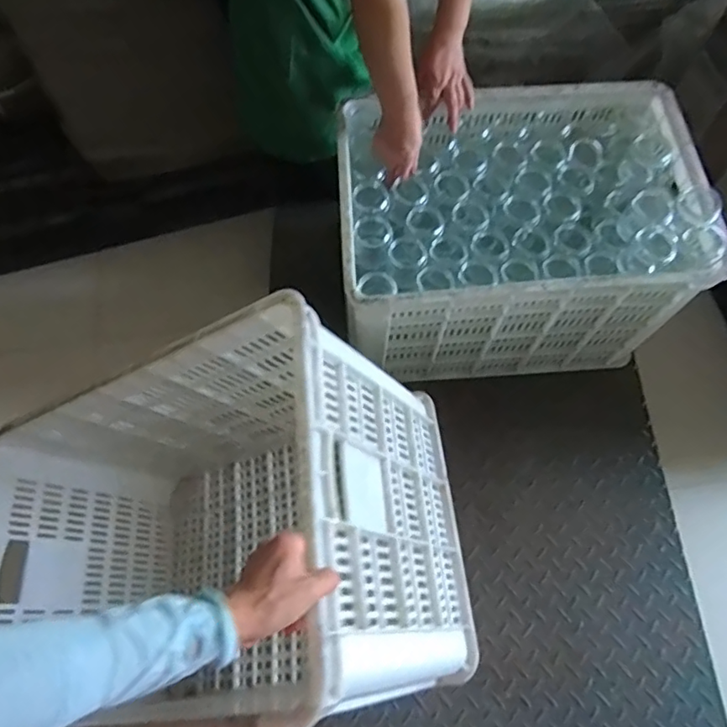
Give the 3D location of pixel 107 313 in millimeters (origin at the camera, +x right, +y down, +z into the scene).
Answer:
(-677, -131, 1433)

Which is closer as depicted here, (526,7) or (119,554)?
(119,554)

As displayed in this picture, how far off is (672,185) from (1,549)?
121.1 centimetres

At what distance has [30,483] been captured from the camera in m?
0.860

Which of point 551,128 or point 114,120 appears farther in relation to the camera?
point 114,120

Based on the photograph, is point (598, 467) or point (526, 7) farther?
point (526, 7)

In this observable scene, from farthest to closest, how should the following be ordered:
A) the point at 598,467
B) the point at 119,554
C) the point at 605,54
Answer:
1. the point at 605,54
2. the point at 598,467
3. the point at 119,554

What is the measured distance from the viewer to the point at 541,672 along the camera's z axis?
90.2 centimetres

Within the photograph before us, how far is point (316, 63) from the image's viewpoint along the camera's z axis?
926 mm

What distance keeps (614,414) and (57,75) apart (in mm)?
1367

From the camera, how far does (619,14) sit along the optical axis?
1.402 m

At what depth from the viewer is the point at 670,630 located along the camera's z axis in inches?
36.86

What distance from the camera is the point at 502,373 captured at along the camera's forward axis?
112.5 cm

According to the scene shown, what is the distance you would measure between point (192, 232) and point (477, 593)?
3.689 ft

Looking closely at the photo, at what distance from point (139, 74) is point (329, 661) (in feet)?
4.089

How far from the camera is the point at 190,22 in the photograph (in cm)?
112.8

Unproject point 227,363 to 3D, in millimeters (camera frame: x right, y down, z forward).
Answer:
(-181, 1, 724)

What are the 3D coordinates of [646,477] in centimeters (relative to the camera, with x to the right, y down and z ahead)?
(54.6, 22.0, 104.6)

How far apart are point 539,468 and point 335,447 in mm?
620

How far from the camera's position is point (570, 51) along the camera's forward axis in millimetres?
1423

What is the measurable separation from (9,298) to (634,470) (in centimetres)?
152.0

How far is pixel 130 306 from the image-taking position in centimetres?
143.9

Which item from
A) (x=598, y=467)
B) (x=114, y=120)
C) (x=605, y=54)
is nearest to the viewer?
(x=598, y=467)
